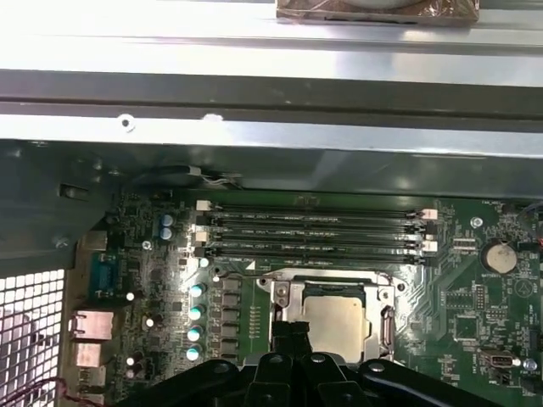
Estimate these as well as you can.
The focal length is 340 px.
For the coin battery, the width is 0.9 inches.
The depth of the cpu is 8.7 inches.
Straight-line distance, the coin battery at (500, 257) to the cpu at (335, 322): 4.7 inches.
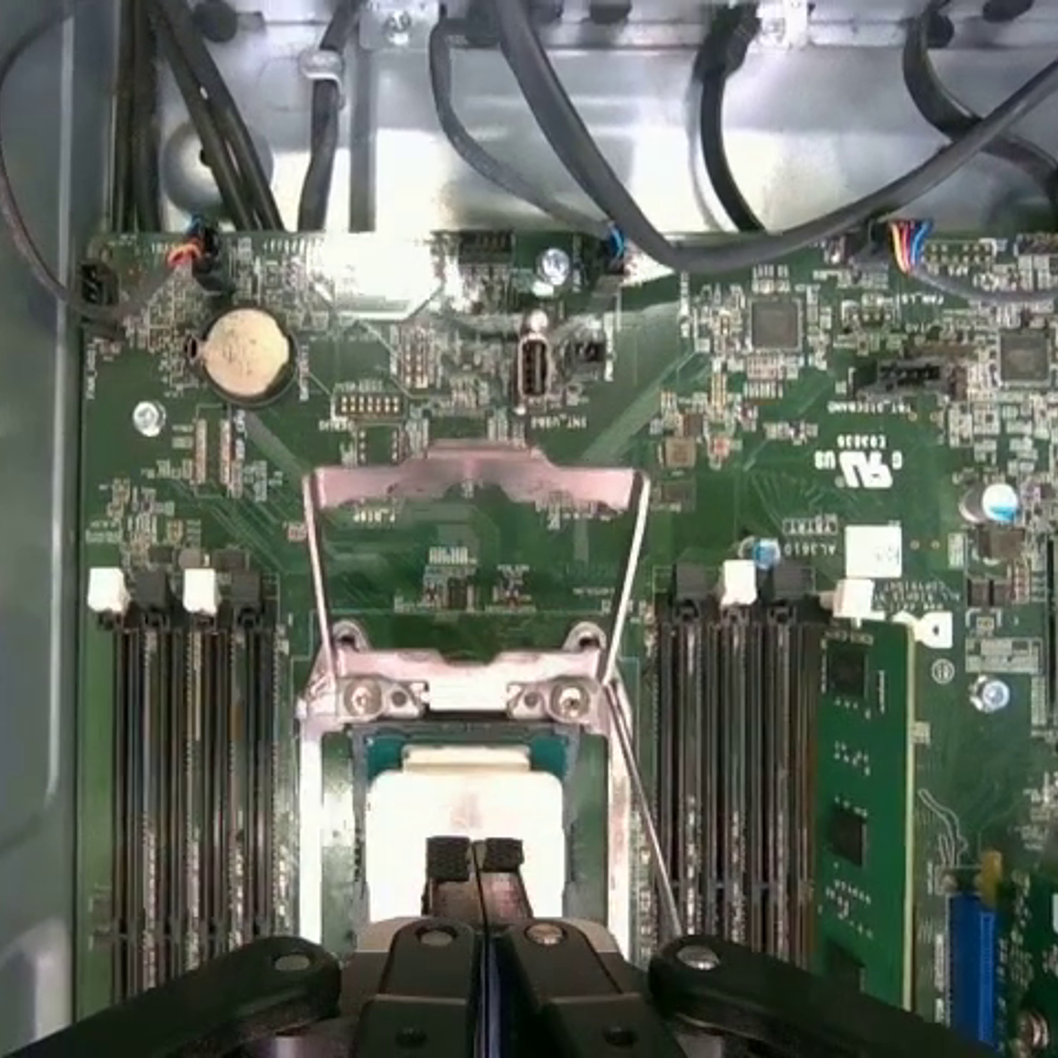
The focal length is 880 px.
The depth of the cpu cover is 7.9 inches.
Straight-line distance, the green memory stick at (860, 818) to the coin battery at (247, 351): 6.5 inches.
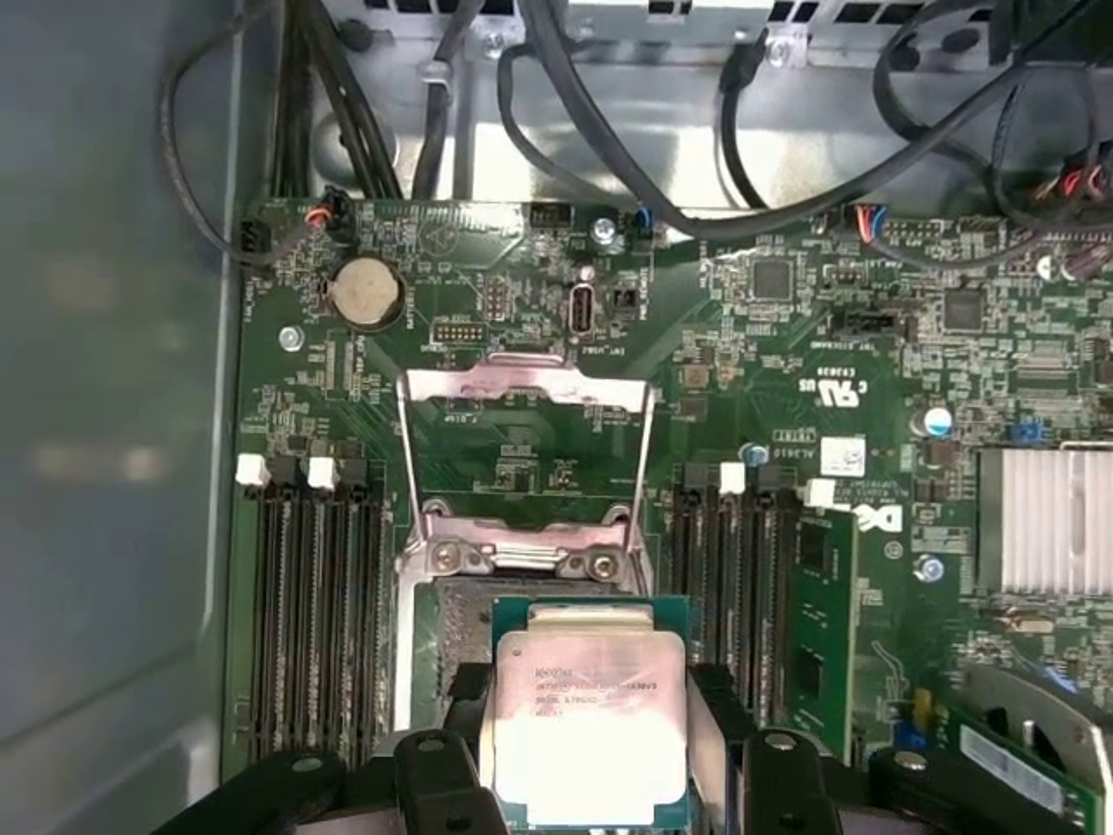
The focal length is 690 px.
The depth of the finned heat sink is 7.5 inches.
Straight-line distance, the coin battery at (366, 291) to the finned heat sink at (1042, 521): 8.1 inches.
